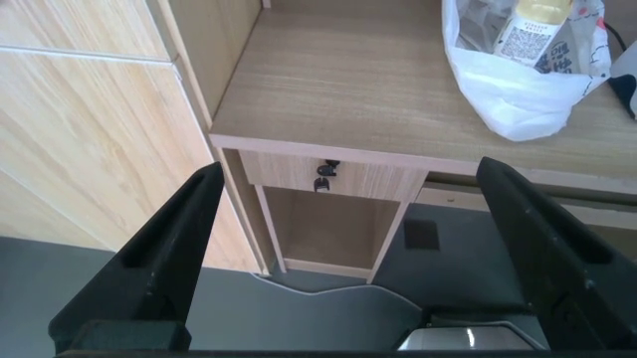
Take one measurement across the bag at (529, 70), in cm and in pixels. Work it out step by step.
True size ≈ 19.9 cm
Edges: (452, 70), (609, 70)
Apparent size = 609 − 452 = 157 px
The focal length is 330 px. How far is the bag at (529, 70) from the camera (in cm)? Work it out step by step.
Depth = focal length × true size ÷ apparent size = 330 × 19.9 ÷ 157 = 41.8 cm
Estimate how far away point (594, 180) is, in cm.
41.6
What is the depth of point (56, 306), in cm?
96.9
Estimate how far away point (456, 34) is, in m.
0.435
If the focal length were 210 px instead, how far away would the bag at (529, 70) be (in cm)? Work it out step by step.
Depth = focal length × true size ÷ apparent size = 210 × 19.9 ÷ 157 = 26.6 cm
